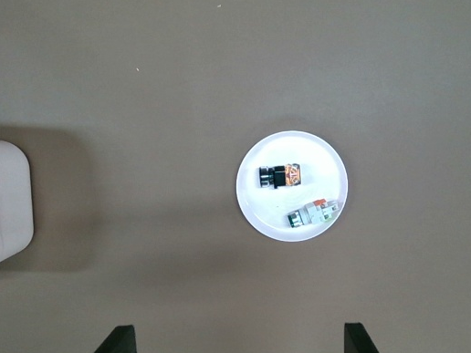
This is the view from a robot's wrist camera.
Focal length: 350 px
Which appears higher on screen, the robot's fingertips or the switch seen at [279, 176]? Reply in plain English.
The switch seen at [279, 176] is higher in the shot.
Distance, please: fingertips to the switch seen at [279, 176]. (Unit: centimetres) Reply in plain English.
The distance from the fingertips to the switch seen at [279, 176] is 42.3 centimeters.
